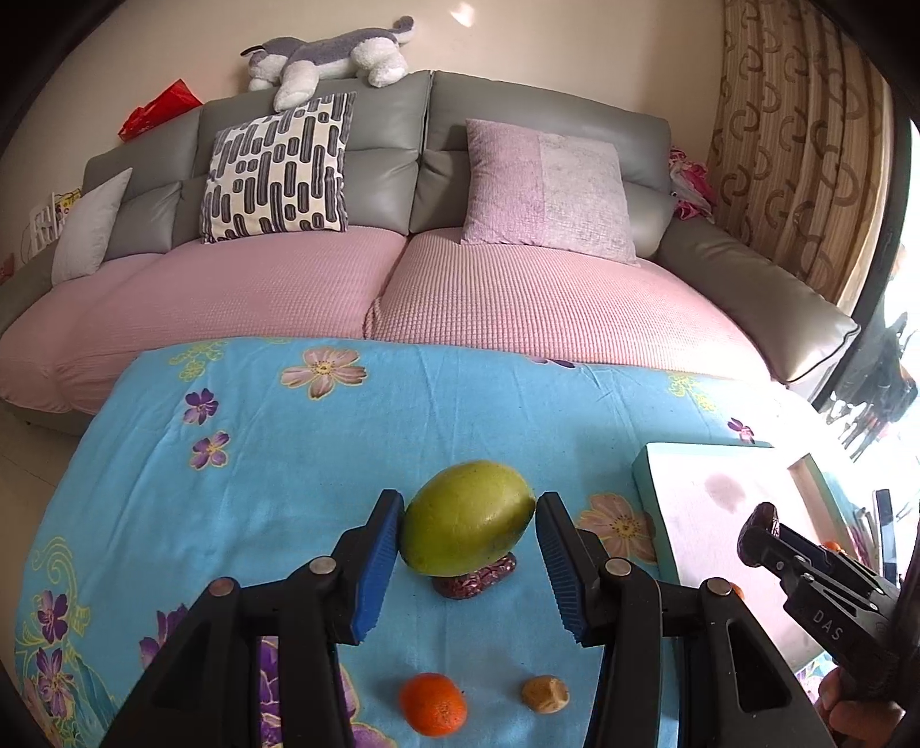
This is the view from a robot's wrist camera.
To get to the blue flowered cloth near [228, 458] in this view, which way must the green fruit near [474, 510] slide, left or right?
Left.
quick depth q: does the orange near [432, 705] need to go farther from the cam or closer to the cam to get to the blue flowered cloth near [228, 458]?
Farther.
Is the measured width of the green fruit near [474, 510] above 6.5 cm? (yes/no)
No.
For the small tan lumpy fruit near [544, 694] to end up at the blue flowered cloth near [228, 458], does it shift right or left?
Left.
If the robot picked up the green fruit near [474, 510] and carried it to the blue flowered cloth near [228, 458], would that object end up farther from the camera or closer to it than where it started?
Farther.
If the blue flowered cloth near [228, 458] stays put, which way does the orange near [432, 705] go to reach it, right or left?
Left.
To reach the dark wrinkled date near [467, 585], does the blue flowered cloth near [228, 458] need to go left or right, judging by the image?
Right.
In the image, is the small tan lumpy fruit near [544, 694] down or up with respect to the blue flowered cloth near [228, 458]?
Down.
